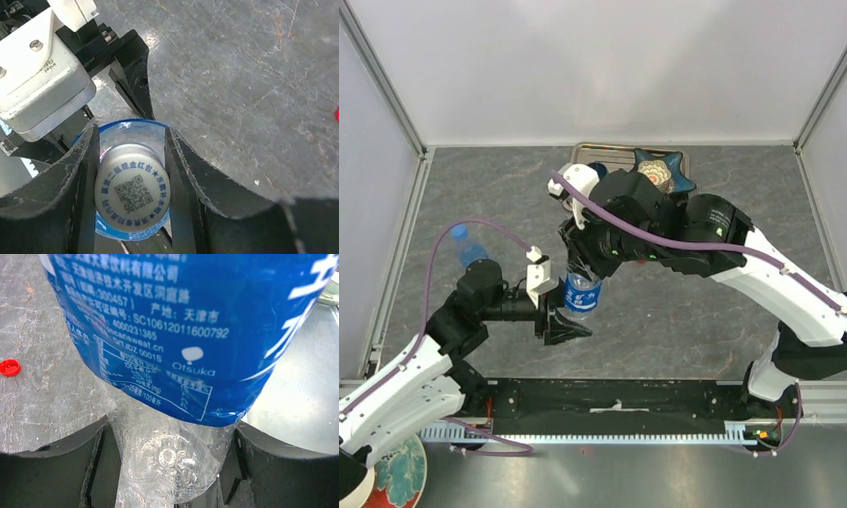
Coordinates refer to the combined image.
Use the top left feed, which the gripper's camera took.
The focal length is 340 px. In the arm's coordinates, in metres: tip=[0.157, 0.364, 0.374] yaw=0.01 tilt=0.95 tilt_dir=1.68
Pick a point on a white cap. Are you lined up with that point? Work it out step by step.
White cap: at (132, 192)
Where the gripper would land if lowered vertically: (133, 134)
Offset right in the picture ≈ 0.004 m
Offset up in the picture ≈ -0.018 m
Picture right, in the arm's axes = (cos(yaw), sin(yaw)) = (cos(0.01), sin(0.01)) = (1.000, 0.010)
Picture up, in the arm's axes = (-sin(yaw), cos(yaw)) = (-0.010, 1.000)
Move = offset right × picture right + offset up × picture up = 0.004 × (1.000, 0.010) + (-0.018) × (-0.010, 1.000) = (0.004, -0.018) m
New position = tip + move = (0.157, 0.364) + (0.004, -0.018) = (0.161, 0.346) m
Distance to move = √(0.004² + (-0.018)²) = 0.018 m
Lined up (within 0.02 m)? 0.018 < 0.02, so yes
